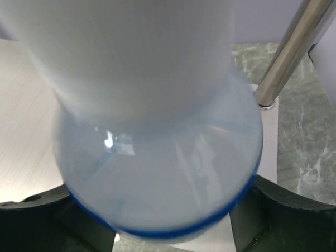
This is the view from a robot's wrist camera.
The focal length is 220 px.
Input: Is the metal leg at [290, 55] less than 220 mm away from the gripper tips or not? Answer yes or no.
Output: Yes.
